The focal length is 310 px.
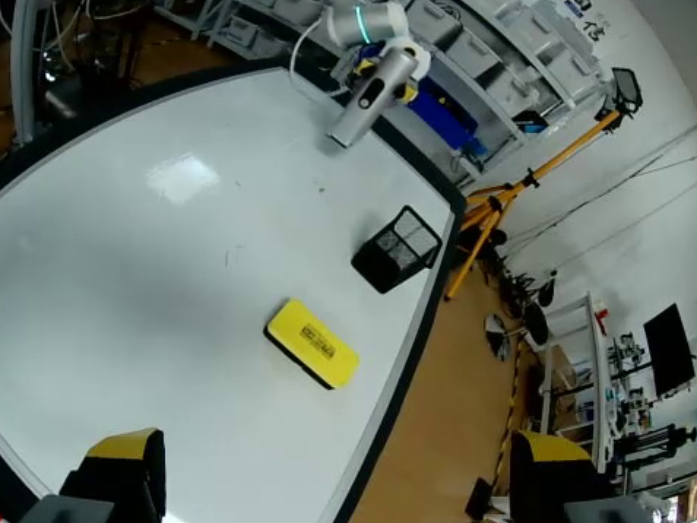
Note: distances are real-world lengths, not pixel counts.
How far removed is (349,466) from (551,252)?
2.71 meters

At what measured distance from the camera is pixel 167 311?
27.7 centimetres

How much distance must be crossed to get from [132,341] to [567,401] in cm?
359.0

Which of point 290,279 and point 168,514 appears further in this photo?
point 290,279

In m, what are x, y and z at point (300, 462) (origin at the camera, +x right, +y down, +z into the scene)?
(-0.050, 0.210, 0.271)

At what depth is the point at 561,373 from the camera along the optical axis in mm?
2564

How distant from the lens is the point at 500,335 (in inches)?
79.55

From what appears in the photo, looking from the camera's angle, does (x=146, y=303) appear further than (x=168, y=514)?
Yes

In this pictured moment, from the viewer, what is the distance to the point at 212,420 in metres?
0.25

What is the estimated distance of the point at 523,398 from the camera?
6.393ft

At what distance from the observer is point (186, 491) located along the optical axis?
0.638 ft

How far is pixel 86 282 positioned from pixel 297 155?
0.39m

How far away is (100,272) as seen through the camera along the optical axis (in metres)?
0.25

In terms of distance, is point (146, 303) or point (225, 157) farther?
point (225, 157)

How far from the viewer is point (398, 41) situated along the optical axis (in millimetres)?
429

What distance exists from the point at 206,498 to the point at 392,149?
2.518ft

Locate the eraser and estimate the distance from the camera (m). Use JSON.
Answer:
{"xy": [311, 342], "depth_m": 0.326}

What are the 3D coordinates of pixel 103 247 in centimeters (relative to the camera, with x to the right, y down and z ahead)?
(-27.1, -2.6, 26.3)
